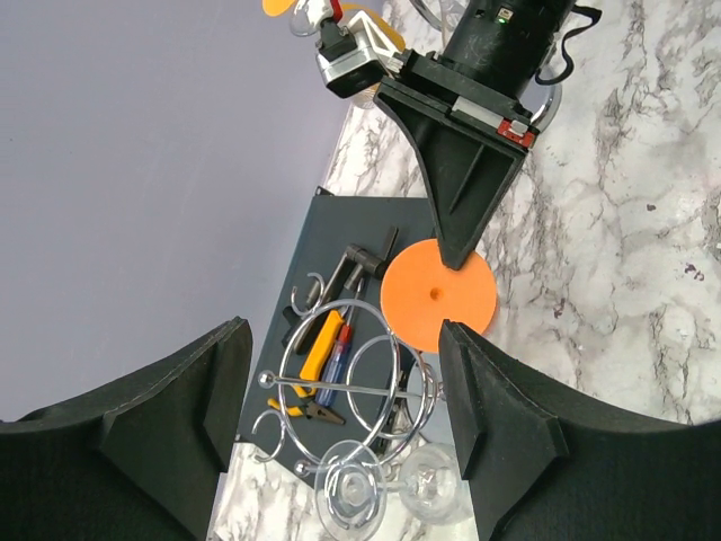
Question: Let me know the depth of point (479, 148). In cm, please. Answer in a sentence.
Answer: I'd say 26.8 cm.

Question: Let me know the depth of point (456, 369). In cm, please. Answer in a sentence.
Answer: I'd say 12.8 cm.

Question: Let me know the depth of point (123, 249). In cm, please. Answer in a sentence.
Answer: I'd say 65.1 cm.

Question: Let me know the depth of point (613, 154). In cm, please. Answer in a sentence.
Answer: I'd say 52.2 cm.

Question: Let me know the depth of point (55, 136). In cm, please. Answer in a sentence.
Answer: I'd say 57.5 cm.

Question: Let me know the depth of point (316, 310). In cm, please. Answer in a sentence.
Answer: I'd say 68.2 cm.

Question: Find the distance between point (123, 249) and point (473, 308). In cm, please. Tell me briefly.
Answer: roughly 56.7 cm

Question: Depth of point (473, 308) from the viewer in cm? Answer in a sentence.
Answer: The camera is 28.5 cm from point (473, 308).

